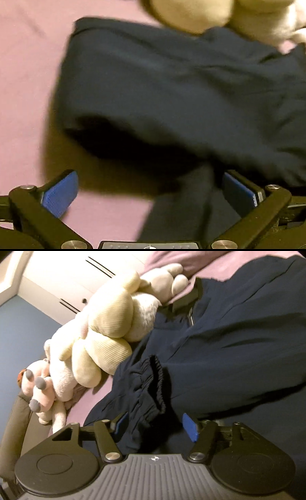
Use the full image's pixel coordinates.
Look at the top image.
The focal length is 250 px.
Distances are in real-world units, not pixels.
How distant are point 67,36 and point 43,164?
19.2 centimetres

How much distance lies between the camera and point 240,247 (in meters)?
0.06

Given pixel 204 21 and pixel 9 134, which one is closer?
pixel 9 134

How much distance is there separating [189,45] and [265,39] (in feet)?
0.89

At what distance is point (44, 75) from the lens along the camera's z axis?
0.25 m

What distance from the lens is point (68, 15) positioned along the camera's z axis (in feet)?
1.13

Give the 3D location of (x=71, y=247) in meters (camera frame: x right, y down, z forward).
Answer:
(-0.022, 0.034, 0.062)

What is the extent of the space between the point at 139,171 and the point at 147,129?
0.07 metres

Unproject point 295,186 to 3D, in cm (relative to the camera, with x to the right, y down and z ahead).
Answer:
(11.9, 5.3, 18.6)

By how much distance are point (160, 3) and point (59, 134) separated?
12.11 inches

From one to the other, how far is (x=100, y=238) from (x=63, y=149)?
0.08 metres

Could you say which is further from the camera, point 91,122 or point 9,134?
point 9,134

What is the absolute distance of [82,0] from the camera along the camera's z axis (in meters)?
0.39

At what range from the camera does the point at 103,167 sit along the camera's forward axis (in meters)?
0.20

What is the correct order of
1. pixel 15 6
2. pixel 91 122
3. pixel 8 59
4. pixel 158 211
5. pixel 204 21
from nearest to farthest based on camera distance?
1. pixel 91 122
2. pixel 158 211
3. pixel 8 59
4. pixel 15 6
5. pixel 204 21

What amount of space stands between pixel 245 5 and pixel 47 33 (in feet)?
1.08

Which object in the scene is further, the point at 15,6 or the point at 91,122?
the point at 15,6

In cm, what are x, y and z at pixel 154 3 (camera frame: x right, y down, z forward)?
(0.2, -21.5, 42.1)

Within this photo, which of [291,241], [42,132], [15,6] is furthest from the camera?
[15,6]

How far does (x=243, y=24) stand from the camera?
42.9 centimetres

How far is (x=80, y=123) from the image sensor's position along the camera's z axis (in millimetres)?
152

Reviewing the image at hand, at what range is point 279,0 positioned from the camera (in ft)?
1.21

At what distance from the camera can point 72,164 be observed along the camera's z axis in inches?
7.75
